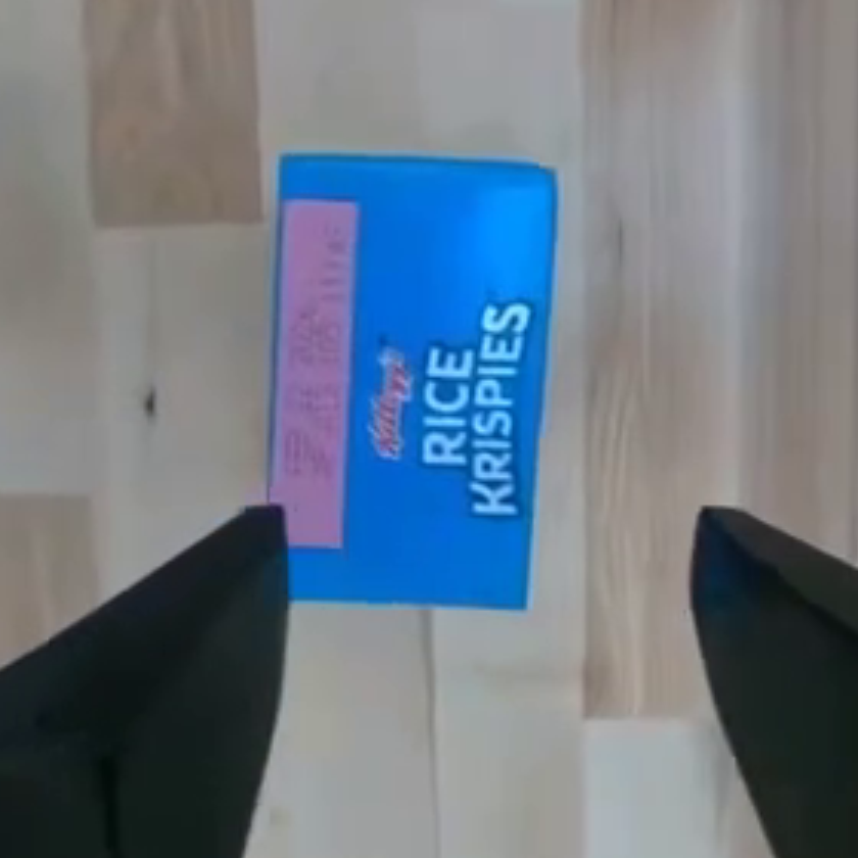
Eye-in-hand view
Q: I need the width of the blue box.
A: around 43 millimeters
Q: The blue box — how long is it?
A: around 70 millimeters
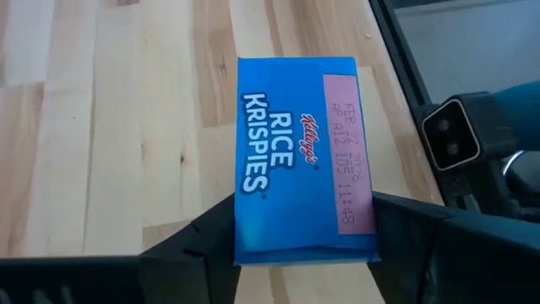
Q: I need the width of the blue cereal box.
A: around 42 millimeters
Q: The blue cereal box — how long is it?
A: around 70 millimeters
